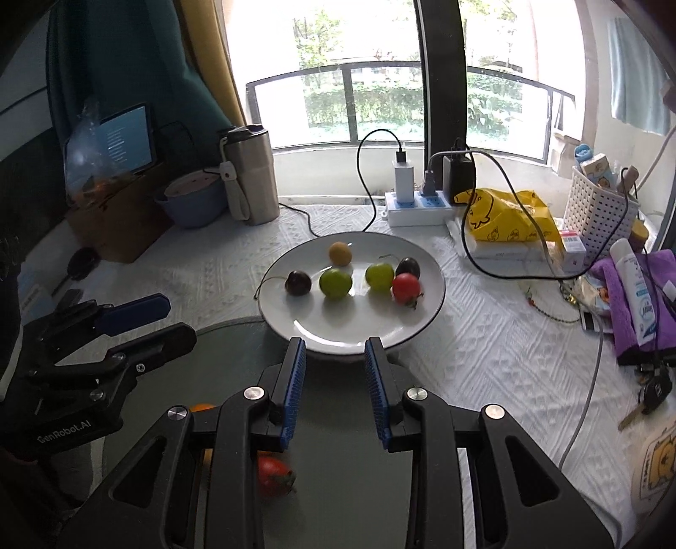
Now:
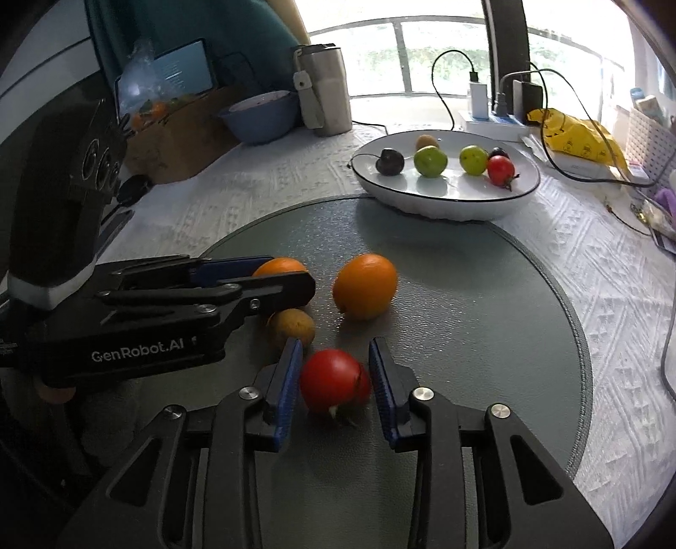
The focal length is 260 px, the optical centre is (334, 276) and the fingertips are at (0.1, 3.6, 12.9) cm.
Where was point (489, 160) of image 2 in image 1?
[395, 278]
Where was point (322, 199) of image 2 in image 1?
[236, 320]
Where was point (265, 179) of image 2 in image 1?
[193, 283]
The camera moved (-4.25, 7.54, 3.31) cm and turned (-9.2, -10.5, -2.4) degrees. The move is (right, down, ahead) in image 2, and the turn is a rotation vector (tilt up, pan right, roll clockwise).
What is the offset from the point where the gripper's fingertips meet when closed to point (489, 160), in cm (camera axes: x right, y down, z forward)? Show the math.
Match in image 1: (395, 278)
Lens distortion: too large to triangulate
Depth: about 19.1 cm
Right of the camera: about 14.3 cm
Down from the camera: about -10.6 cm
Offset = (right, down, depth) - fingertips = (14.3, -10.6, 19.1) - (0.1, 3.6, 12.9) = (14.2, -14.2, 6.2) cm
Is that point where the fingertips would close? no
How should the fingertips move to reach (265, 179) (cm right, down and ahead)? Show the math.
Match in image 1: (193, 283)
Lens distortion: too large to triangulate
Depth: about 31.6 cm
Right of the camera: about -9.0 cm
Down from the camera: about -12.7 cm
Offset = (right, down, depth) - fingertips = (-9.0, -12.7, 31.6) - (0.1, 3.6, 12.9) = (-9.1, -16.3, 18.7) cm
Is that point where the fingertips would close? no
